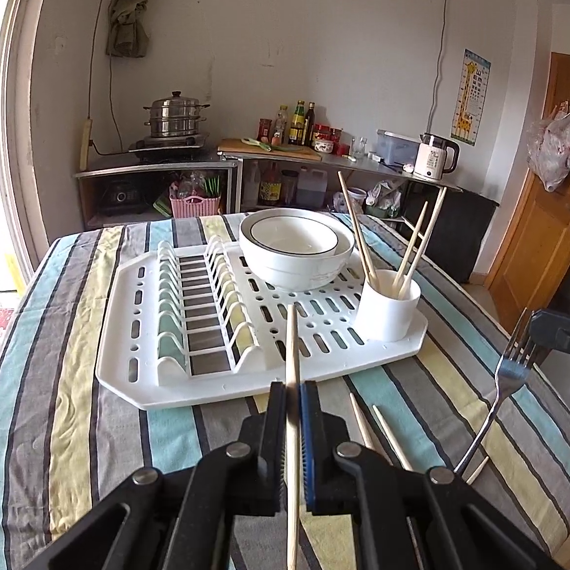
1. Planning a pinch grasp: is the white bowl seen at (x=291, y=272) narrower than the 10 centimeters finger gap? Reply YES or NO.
NO.
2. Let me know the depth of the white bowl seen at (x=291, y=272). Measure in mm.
It's about 353 millimeters away.
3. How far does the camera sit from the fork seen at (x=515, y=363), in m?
Looks like 0.146 meters.
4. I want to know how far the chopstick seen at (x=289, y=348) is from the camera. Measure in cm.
Roughly 14.4 centimeters.
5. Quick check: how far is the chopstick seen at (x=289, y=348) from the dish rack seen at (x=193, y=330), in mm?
Roughly 214 millimeters.
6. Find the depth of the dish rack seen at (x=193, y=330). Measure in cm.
About 32.8 centimeters from the camera.
